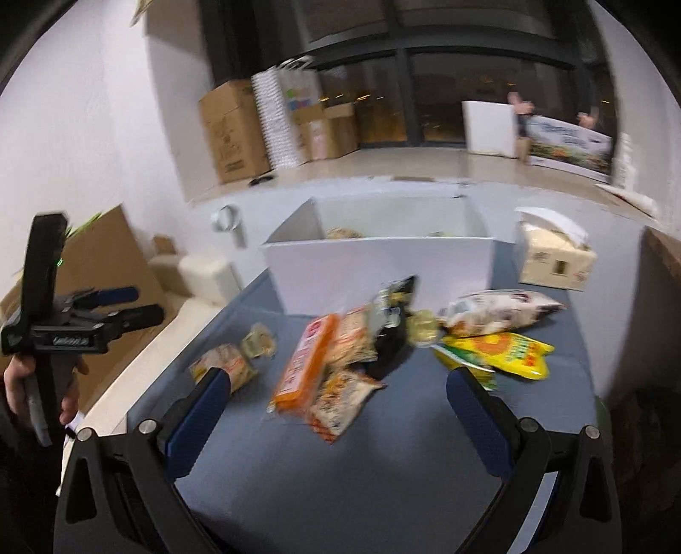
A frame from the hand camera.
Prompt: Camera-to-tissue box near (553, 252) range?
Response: 28.7 centimeters or so.

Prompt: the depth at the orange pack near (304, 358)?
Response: 27.5 centimeters.

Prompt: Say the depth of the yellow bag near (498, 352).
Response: About 23.7 centimeters.

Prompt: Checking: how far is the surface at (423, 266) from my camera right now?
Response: Depth: 28.7 centimeters.

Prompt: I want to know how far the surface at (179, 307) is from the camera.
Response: It's roughly 94.4 centimeters from the lens.

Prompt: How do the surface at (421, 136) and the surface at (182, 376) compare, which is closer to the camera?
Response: The surface at (182, 376).

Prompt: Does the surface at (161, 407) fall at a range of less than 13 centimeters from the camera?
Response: nope

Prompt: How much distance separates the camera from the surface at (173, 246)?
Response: Depth: 107.2 centimeters.

